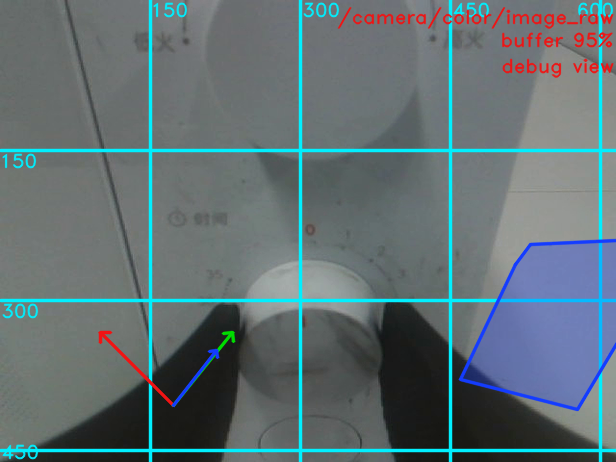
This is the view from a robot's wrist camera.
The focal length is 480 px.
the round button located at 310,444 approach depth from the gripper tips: 0.028 meters
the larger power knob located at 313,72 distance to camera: 0.084 meters
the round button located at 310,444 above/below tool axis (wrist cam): 0.064 meters down
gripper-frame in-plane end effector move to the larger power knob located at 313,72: 0.001 meters to the right, 0.065 meters up
